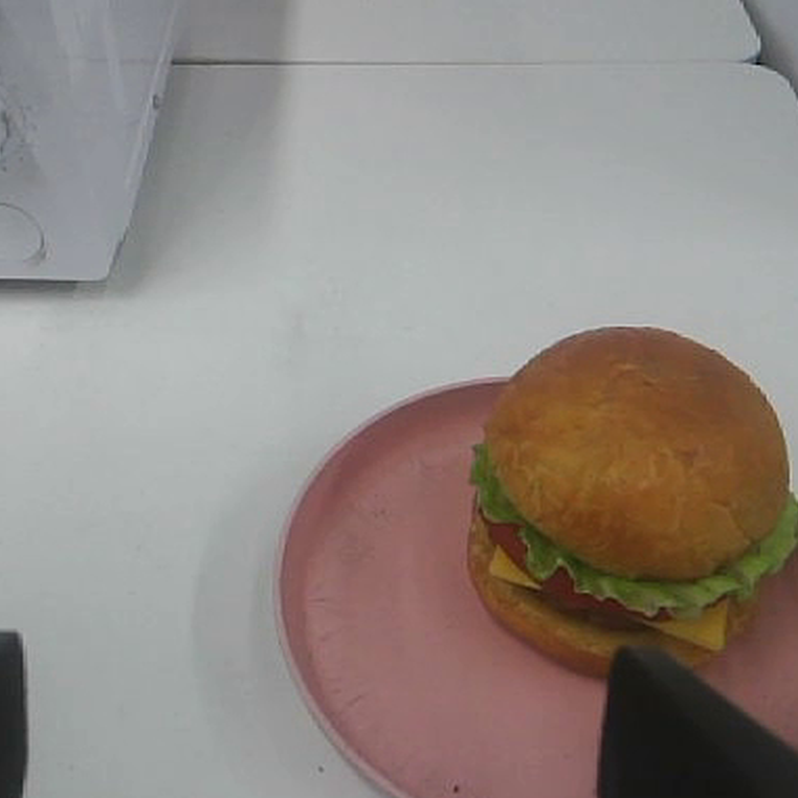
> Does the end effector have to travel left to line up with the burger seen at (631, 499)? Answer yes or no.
No
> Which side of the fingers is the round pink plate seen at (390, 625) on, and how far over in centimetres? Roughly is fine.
3 to the right
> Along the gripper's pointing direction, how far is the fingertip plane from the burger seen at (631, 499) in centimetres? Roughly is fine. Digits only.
19
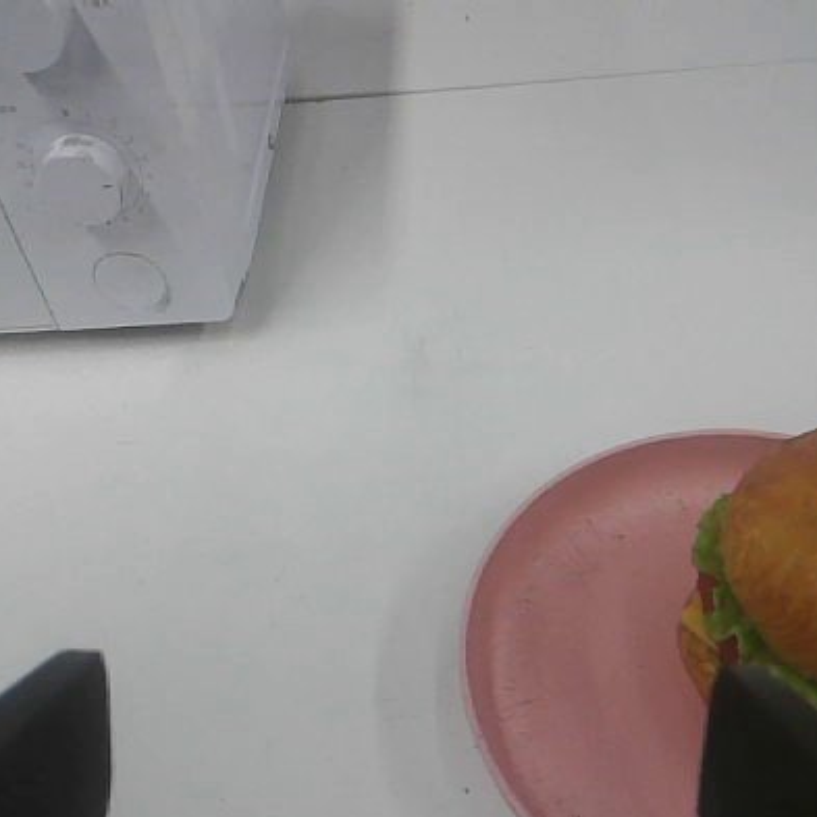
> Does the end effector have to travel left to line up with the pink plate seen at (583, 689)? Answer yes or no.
No
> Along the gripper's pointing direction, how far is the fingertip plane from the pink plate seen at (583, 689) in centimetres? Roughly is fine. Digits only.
22
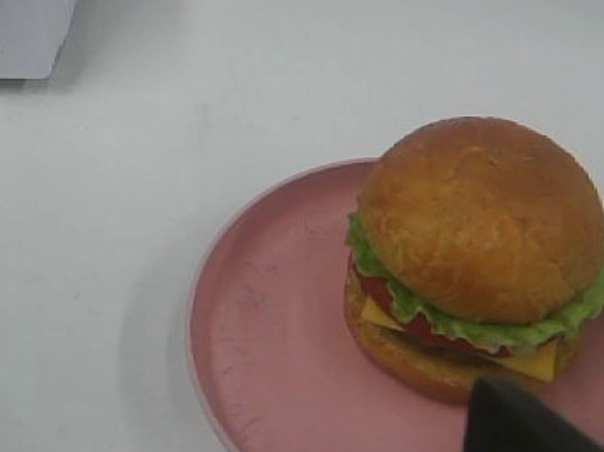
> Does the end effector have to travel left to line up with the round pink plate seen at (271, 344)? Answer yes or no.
No
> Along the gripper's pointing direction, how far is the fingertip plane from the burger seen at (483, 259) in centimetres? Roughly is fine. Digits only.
19
